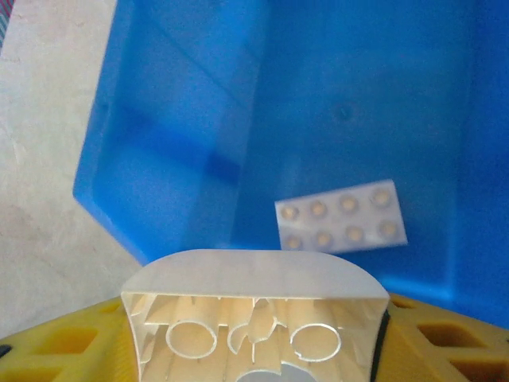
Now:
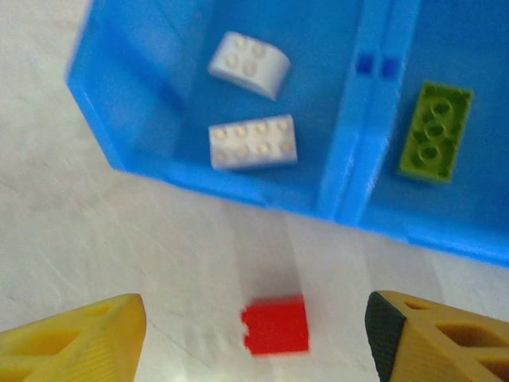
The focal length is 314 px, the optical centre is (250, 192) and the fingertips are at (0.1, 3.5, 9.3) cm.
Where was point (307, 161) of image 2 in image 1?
[420, 245]
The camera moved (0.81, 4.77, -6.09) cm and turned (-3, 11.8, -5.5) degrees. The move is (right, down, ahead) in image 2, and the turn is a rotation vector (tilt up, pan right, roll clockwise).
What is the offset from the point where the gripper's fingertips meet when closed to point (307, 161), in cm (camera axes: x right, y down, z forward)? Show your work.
Match in image 1: (420, 245)
Lens distortion: small
Corrected for the turn = (420, 245) rotated by (3, -11.8, 5.5) degrees = (338, 236)
Shift in y = 236 - 161 = 75 px
Pixels from centre = 236 - 192 = 44 px
Depth = (focal length · move down - pixels from centre · move ahead) / shift = (314 · 4.77 - 44 · (-6.09)) / 75 = (1497.78 - (-267.96)) / 75 = 1765.74 / 75 = 23.5 cm
Right of the camera = (x - centre x) · depth / focal length = (307 - 250) · 23.5 / 314 = 4.3 cm
Down from the camera = (y - centre y) · depth / focal length = (161 - 192) · 23.5 / 314 = -2.3 cm
Offset = (right, down, depth) - fingertips = (4.3, -2.3, 23.5) - (0.1, 3.5, 9.3) = (4.2, -5.8, 14.2) cm
If I closed now, would that point be between the fingertips? no
